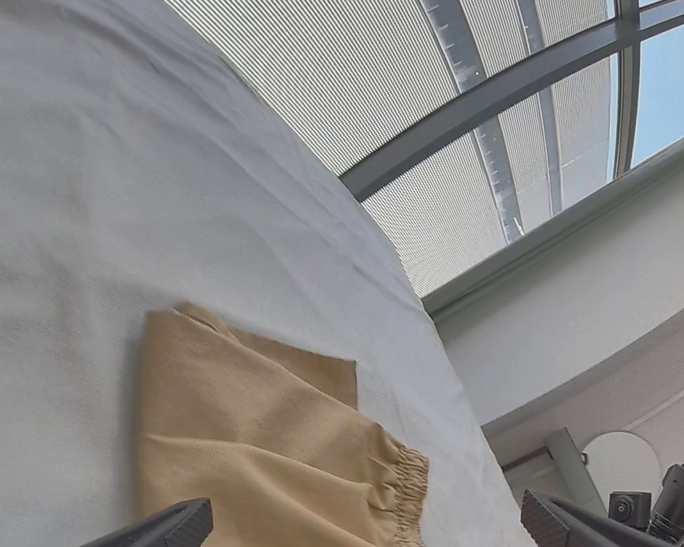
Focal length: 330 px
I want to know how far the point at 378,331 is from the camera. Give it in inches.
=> about 22.4in
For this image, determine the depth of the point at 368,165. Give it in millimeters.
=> about 1466mm
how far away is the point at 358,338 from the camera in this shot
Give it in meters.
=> about 0.469m
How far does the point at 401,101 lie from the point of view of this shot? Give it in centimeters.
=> about 132.4cm
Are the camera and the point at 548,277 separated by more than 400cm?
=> no
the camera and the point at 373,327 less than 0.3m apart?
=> no
